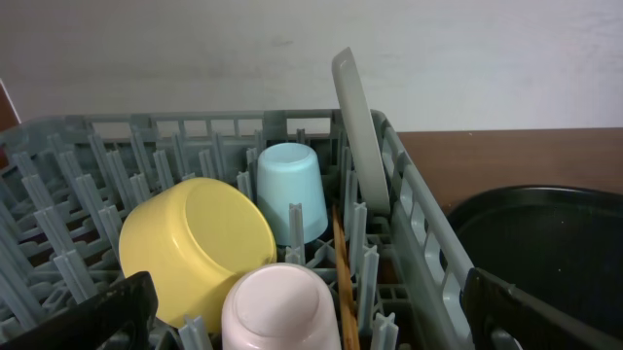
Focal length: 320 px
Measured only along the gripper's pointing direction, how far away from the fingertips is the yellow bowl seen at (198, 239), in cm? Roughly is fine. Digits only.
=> 9
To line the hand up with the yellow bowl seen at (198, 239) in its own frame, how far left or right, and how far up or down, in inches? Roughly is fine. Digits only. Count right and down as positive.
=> (-3, 2)
